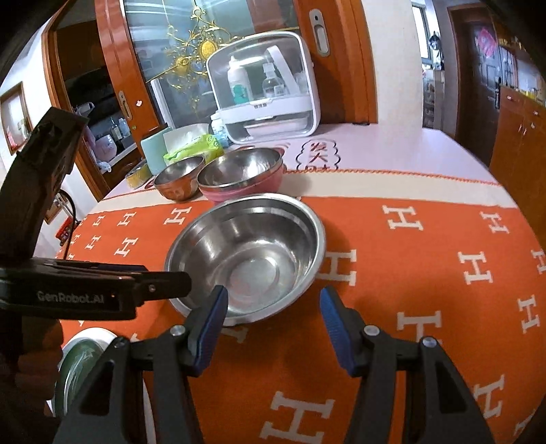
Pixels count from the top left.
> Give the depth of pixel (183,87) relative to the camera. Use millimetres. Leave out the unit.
569
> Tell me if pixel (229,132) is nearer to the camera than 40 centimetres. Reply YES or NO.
NO
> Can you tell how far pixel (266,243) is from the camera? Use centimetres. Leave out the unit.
22.9
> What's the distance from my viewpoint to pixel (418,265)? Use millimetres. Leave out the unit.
176
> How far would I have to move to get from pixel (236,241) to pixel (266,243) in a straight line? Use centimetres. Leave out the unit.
3.4
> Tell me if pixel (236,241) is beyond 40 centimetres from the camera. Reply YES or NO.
NO
